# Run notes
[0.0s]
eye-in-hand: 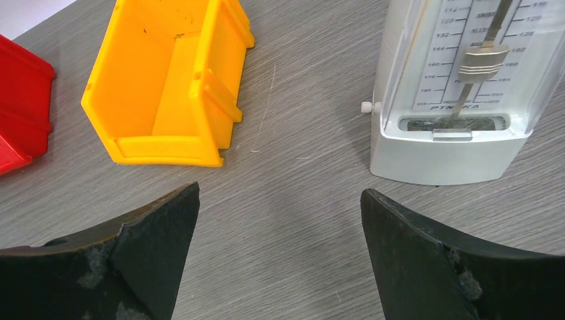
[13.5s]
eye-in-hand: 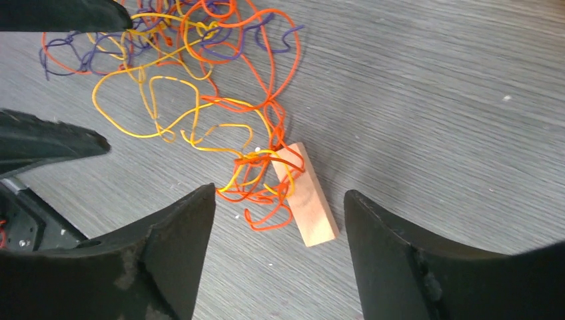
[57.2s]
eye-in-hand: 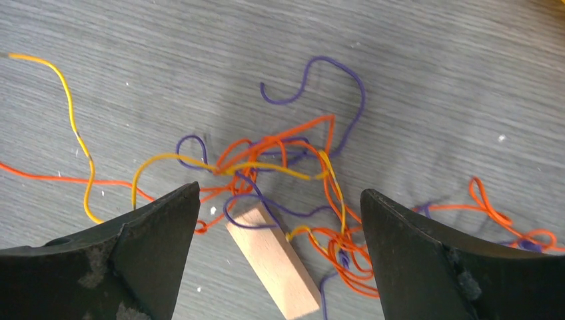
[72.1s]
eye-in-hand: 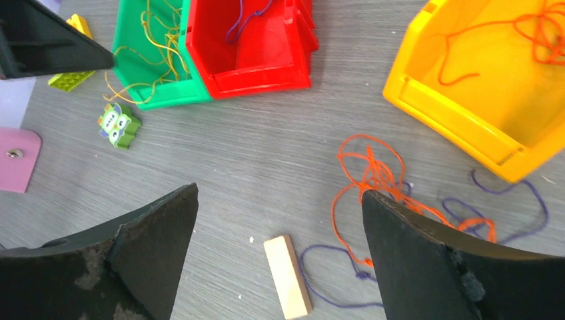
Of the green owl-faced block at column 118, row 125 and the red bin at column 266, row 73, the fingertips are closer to the red bin.
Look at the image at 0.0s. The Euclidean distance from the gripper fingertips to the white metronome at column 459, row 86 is 11 cm.
